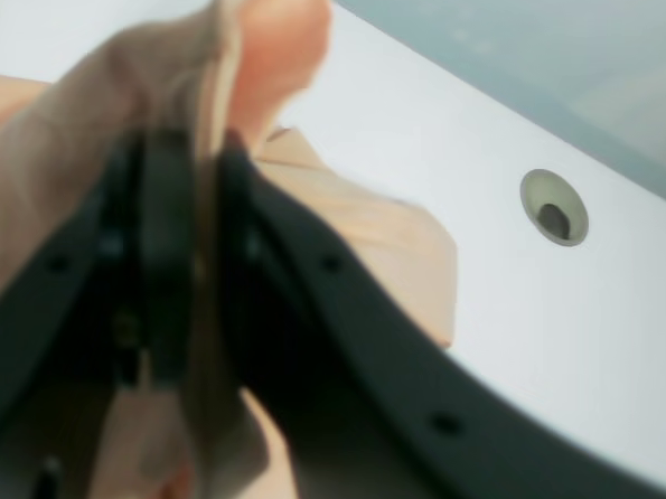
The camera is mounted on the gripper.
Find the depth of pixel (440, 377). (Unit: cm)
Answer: 7.0 cm
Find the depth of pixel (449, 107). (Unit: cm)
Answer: 53.7 cm
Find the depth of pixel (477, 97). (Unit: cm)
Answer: 56.1 cm
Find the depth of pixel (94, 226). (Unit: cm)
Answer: 8.5 cm
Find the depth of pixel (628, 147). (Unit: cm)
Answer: 73.1 cm
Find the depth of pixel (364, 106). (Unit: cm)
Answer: 48.7 cm
